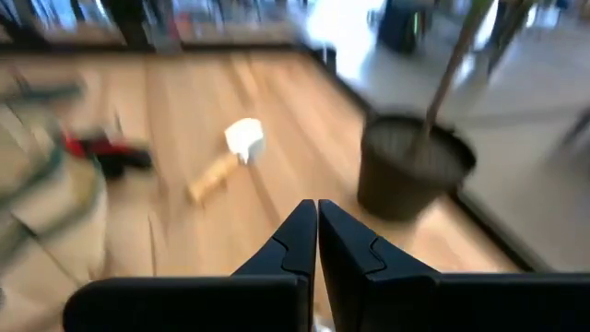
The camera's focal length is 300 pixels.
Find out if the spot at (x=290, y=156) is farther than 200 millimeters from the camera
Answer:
Yes
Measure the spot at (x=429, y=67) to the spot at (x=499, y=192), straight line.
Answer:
1816 millimeters
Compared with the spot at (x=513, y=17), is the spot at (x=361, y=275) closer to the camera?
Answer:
Yes
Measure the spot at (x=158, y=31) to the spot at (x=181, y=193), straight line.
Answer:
397 millimeters
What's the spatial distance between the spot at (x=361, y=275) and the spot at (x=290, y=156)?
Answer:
356 millimeters
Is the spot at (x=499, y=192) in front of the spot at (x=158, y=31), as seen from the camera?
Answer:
No
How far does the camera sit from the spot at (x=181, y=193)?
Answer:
339 millimeters
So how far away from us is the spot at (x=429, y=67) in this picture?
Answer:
3156 millimeters
